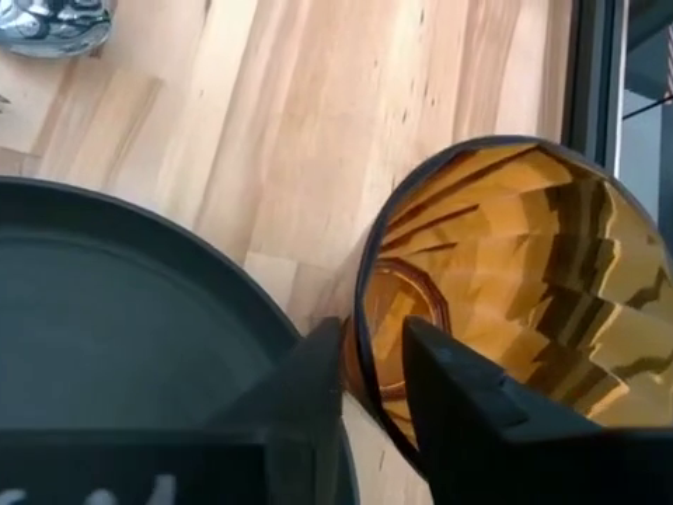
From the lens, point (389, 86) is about 9.4 in away.
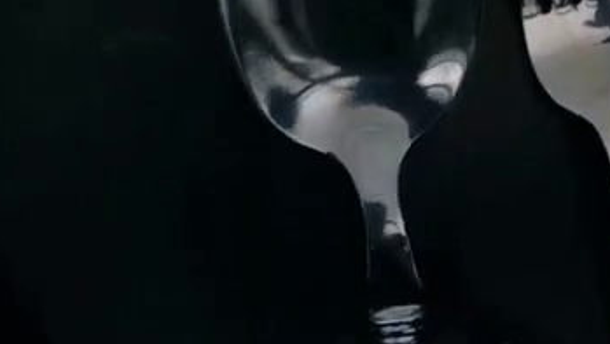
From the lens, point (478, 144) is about 4.3 in away.
